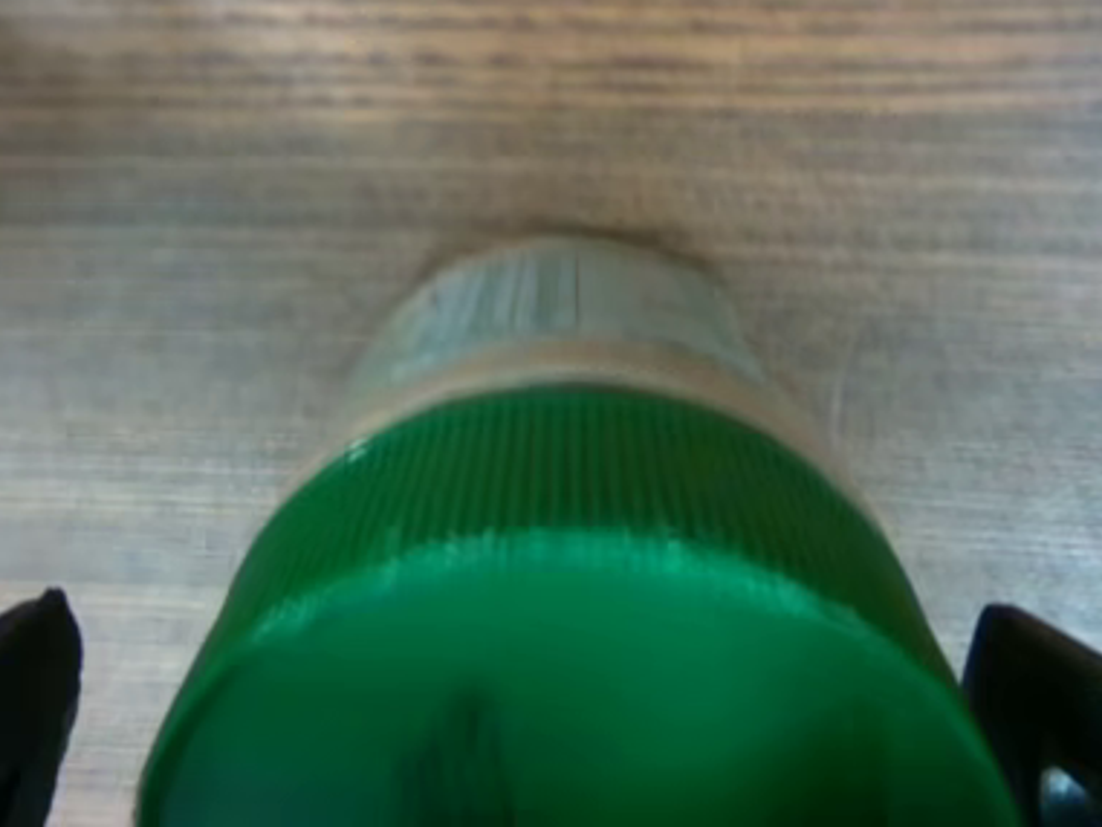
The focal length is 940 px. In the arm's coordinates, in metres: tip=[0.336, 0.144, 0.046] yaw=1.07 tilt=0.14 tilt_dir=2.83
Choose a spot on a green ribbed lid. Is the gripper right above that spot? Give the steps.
Green ribbed lid: pixel (559, 626)
Going straight down, the gripper lands at: (531, 425)
Offset right in the image ≈ 0.003 m
Offset up in the image ≈ 0.023 m (measured parallel to the ground, though from here the point appears below the landing spot)
Image right, in the arm's axes = (cos(yaw), sin(yaw)) = (cos(1.07), sin(1.07)) = (0.480, 0.877)
Image up, in the arm's axes = (-sin(yaw), cos(yaw)) = (-0.877, 0.480)
Move = offset right × image right + offset up × image up = 0.003 × (0.480, 0.877) + 0.023 × (-0.877, 0.480) = (-0.019, 0.014) m
Goal = tip + move = (0.336, 0.144) + (-0.019, 0.014) = (0.317, 0.158) m
Distance to move = √((-0.019)² + 0.014²) = 0.024 m
Lined up (within 0.02 m)? 0.024 ≥ 0.02, so no
